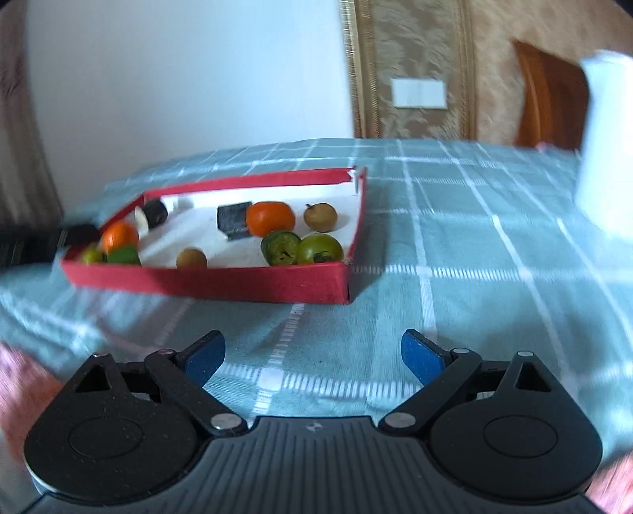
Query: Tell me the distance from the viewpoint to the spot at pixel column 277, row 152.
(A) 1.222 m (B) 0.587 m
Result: B
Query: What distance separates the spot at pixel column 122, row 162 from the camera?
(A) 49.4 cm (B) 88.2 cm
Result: B
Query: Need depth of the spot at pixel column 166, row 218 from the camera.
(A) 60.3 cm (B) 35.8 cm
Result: B
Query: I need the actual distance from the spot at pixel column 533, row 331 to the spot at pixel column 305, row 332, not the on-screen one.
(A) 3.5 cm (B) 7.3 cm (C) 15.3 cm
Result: C
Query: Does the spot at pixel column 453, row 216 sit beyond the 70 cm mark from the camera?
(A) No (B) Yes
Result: A
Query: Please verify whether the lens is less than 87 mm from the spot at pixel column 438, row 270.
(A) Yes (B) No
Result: B
